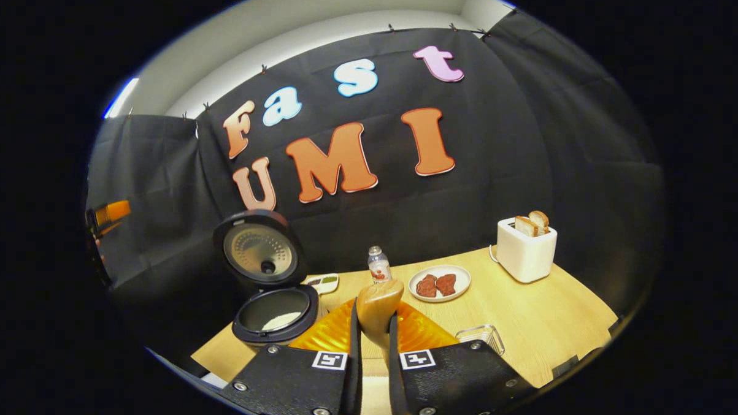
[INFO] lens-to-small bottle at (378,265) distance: 0.56 m
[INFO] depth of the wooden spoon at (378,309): 0.10 m
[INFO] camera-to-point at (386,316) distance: 0.11 m
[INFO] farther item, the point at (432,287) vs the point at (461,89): the point at (461,89)
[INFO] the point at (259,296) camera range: 0.42 m
